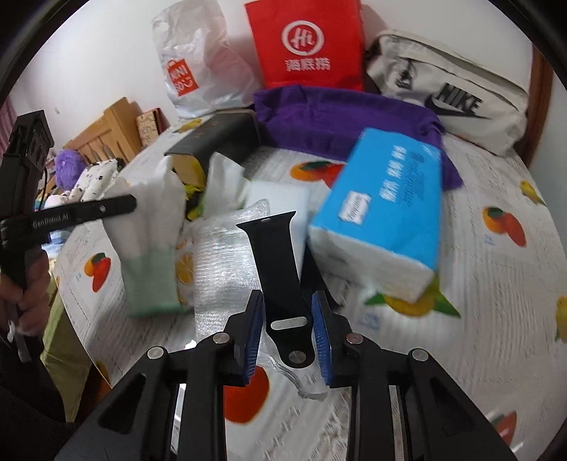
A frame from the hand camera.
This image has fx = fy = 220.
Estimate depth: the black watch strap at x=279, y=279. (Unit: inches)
The depth is 5 in.
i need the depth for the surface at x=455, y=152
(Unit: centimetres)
Close to 26 cm.
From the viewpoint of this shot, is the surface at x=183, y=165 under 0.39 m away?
yep
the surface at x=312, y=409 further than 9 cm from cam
yep
